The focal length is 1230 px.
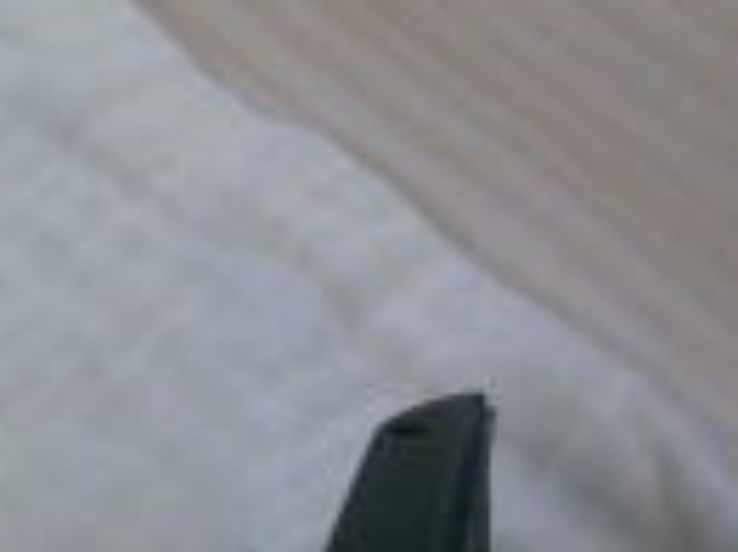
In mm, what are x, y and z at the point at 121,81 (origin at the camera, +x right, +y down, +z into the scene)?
(-28, -22, 155)

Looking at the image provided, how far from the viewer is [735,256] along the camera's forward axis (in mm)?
127

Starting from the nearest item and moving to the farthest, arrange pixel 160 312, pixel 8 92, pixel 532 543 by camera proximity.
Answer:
1. pixel 532 543
2. pixel 160 312
3. pixel 8 92

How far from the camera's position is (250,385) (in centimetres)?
13.1

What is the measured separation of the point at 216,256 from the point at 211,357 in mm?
13

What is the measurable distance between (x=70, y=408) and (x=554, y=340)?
0.051 m

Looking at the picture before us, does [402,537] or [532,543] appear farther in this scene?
[532,543]

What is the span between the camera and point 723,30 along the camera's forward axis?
0.143m

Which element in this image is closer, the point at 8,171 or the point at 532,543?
the point at 532,543

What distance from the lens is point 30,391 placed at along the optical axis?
135 mm

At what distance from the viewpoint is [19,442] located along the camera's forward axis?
0.434ft

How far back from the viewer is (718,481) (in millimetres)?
114

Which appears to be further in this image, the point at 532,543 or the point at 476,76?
the point at 476,76

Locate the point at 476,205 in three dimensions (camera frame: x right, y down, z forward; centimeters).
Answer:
(1.2, -0.8, 13.7)

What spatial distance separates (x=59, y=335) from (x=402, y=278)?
0.122 ft

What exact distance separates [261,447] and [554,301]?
1.33 inches

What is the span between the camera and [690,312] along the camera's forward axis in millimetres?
125

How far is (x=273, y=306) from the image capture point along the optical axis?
5.31 inches

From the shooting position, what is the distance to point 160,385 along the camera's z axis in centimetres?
13.3

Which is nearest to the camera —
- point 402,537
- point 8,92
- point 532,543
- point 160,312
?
point 402,537

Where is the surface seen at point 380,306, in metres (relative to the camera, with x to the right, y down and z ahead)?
(0.002, 0.004, 0.132)

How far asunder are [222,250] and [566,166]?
0.128ft
